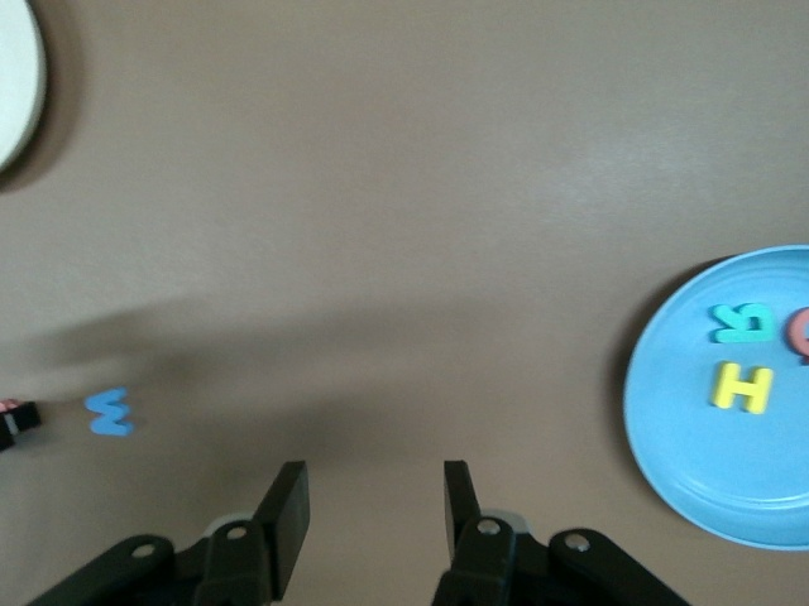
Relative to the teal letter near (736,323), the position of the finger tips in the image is lower.
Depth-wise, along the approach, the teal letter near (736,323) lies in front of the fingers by 6.2 in.
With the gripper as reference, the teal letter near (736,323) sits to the right.
